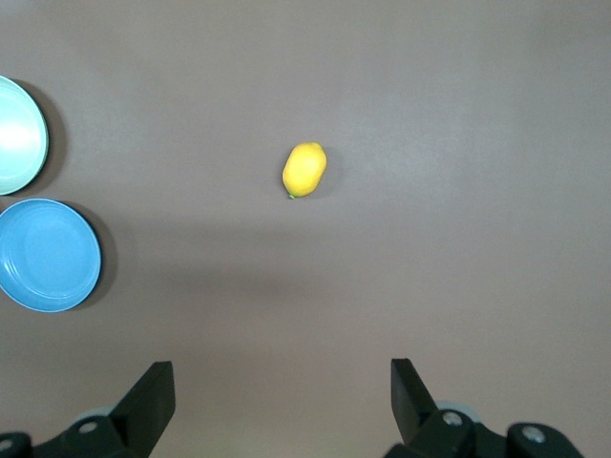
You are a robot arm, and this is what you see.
Q: The lemon: lateral and vertical shift needed to align the TCP? Reply in plain English.
A: To center the lemon on the tool axis, the gripper moves 0.013m right and 0.114m up.
Q: I want to know how far the lemon is from the camera. Reply in plain English.
A: Along the camera's viewing axis, the lemon is 0.535m out.
